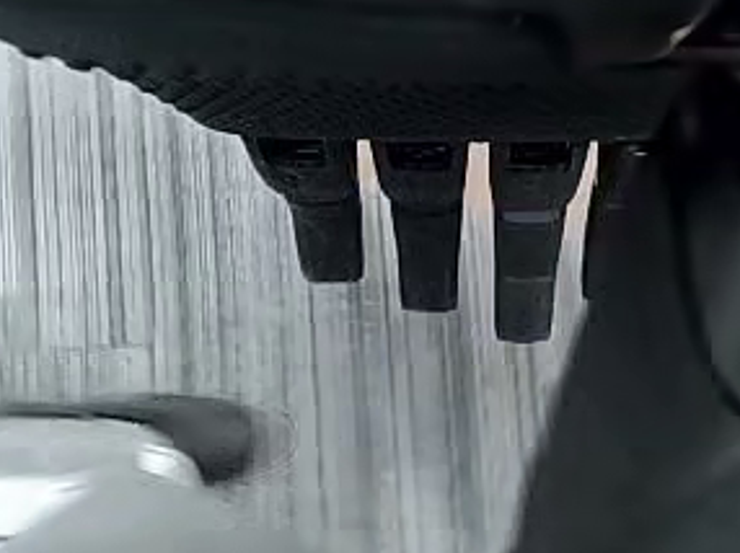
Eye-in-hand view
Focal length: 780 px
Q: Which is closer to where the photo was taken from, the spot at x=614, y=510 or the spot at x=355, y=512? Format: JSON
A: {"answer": "spot at x=614, y=510"}
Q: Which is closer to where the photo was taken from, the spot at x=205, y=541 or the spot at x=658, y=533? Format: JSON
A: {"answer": "spot at x=658, y=533"}
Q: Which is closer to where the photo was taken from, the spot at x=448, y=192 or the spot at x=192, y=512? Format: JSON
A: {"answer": "spot at x=448, y=192"}
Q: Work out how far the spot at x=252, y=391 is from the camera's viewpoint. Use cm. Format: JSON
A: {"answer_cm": 56.8}
